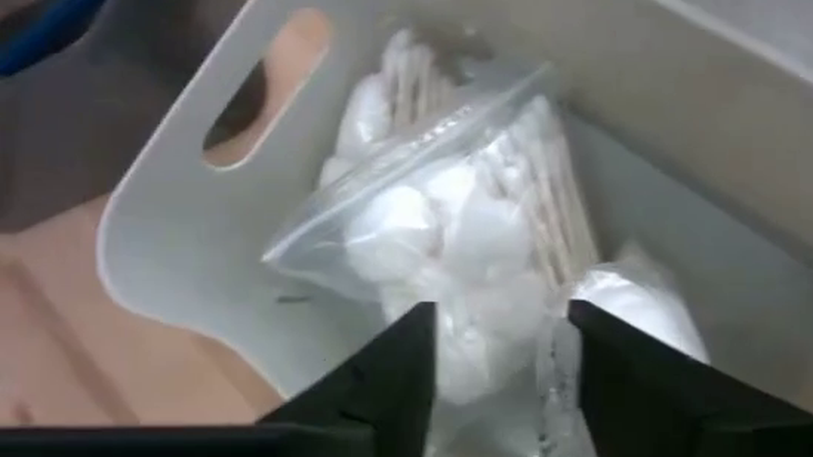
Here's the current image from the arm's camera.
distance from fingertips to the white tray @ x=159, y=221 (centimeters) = 11
